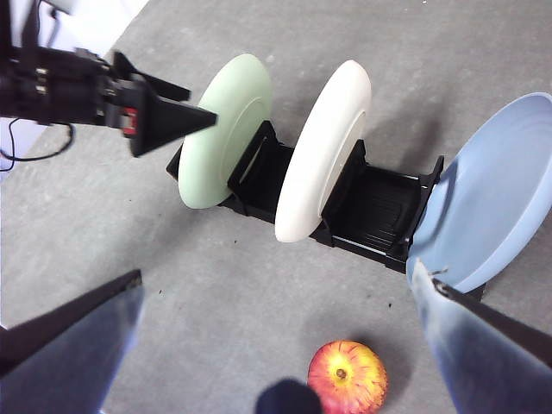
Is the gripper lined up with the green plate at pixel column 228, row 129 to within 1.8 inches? no
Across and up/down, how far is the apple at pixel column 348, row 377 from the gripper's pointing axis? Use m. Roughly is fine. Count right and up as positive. 0.06, -0.19
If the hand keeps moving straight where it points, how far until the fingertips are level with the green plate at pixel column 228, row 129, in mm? 304
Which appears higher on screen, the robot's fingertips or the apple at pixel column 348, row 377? the robot's fingertips
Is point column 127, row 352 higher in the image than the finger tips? no
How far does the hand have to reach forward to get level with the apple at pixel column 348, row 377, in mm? 150
